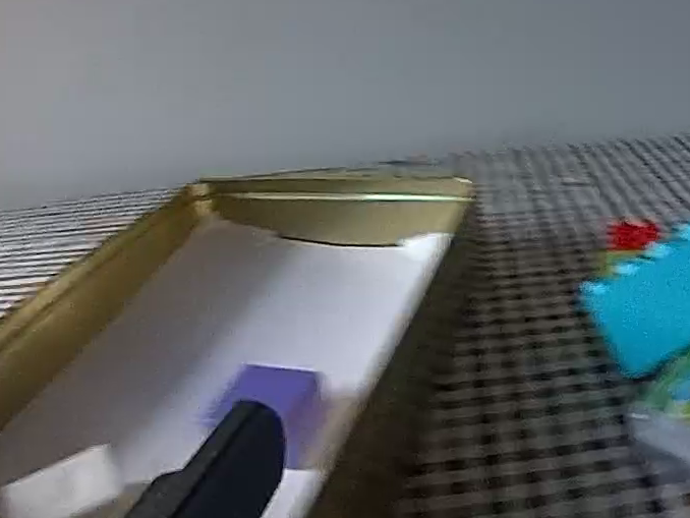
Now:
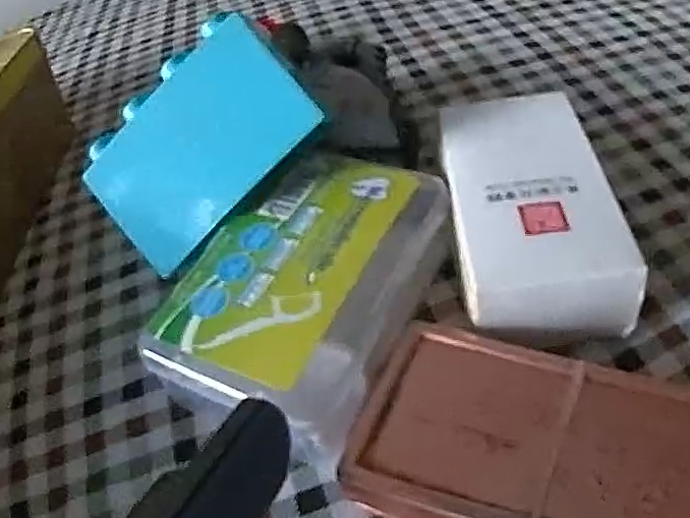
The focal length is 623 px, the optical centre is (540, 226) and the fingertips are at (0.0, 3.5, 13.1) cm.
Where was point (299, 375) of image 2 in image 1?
out of view
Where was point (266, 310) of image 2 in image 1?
out of view
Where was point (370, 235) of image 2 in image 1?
out of view
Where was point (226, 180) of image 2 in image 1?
out of view
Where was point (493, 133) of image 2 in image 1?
out of view
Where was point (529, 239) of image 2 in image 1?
out of view
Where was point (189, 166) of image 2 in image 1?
[670, 310]
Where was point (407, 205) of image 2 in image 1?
out of view
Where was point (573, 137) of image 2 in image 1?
out of view
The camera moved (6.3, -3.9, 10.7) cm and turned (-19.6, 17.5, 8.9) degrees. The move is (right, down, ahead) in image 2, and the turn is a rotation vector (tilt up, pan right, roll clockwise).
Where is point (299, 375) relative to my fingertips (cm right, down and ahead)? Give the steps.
Match in image 1: out of view, so can't triangulate
Depth by eye ≈ 11.4 cm
Right of the camera ≈ -4.7 cm
Down from the camera ≈ 2.9 cm
Offset = (right, down, depth) - fingertips = (-4.7, 2.9, 11.4) - (0.0, 3.5, 13.1) = (-4.7, -0.6, -1.7) cm
Would the fingertips close on that exact spot? maybe
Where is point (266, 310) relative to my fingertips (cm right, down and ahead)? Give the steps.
Match in image 1: out of view, so can't triangulate
Depth by eye ≈ 12.5 cm
Right of the camera ≈ -5.9 cm
Down from the camera ≈ 1.8 cm
Offset = (right, down, depth) - fingertips = (-5.9, 1.8, 12.5) - (0.0, 3.5, 13.1) = (-5.9, -1.7, -0.6) cm
Would the fingertips close on that exact spot? no
